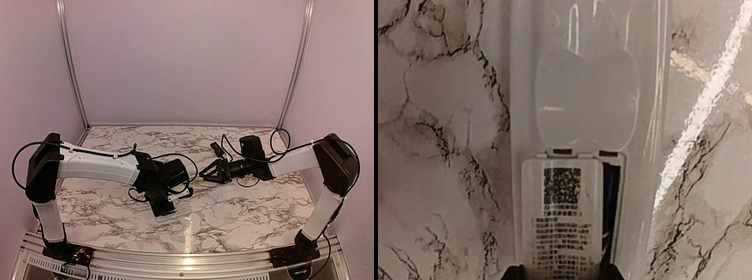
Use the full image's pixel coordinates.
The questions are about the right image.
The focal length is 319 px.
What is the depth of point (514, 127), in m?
0.113
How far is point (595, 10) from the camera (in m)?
0.088
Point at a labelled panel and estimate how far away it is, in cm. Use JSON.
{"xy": [562, 249], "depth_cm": 9.0}
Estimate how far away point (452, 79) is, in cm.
11.3
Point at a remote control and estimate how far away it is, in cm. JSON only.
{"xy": [591, 70], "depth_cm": 9.2}
